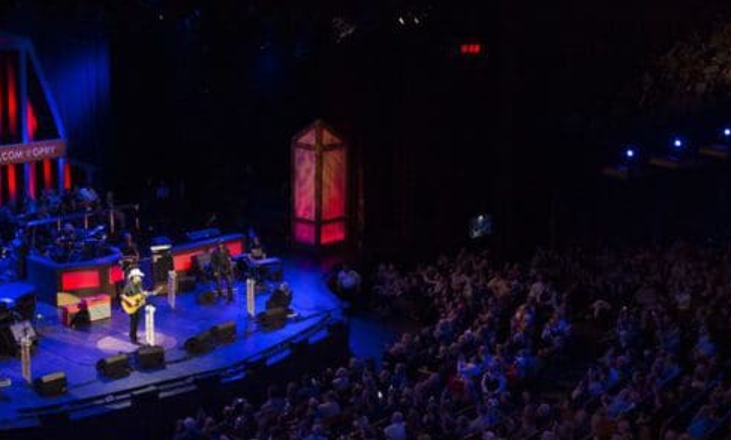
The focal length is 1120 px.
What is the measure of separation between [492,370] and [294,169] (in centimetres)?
930

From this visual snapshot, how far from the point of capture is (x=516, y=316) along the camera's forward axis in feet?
58.6

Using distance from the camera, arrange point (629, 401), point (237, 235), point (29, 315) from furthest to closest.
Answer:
1. point (237, 235)
2. point (29, 315)
3. point (629, 401)

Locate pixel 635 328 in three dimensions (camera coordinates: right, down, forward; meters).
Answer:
(4.01, 1.61, 16.65)

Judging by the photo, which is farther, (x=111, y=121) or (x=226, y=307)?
(x=111, y=121)

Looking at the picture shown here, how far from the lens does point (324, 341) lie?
18.7 metres

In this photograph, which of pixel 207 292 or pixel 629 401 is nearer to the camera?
pixel 629 401

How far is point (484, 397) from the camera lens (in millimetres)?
15172

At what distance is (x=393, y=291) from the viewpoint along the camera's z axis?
69.0 ft

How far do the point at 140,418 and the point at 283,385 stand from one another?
8.17 ft

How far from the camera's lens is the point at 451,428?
46.0 feet

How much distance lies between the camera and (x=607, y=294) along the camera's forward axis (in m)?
19.3

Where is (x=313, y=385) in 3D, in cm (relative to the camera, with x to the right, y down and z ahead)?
(-70, 224, 1537)

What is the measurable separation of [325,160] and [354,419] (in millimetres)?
9888

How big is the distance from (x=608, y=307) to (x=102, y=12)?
1000 cm

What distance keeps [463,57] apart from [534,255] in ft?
14.4

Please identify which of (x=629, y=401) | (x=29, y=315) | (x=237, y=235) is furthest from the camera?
(x=237, y=235)

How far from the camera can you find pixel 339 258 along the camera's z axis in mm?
23719

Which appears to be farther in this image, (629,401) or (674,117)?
(674,117)

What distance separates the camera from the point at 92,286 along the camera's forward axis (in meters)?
19.6

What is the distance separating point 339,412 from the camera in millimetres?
14486

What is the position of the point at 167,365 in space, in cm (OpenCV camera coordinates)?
(-299, 220, 1716)

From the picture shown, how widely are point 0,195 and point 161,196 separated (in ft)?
11.0
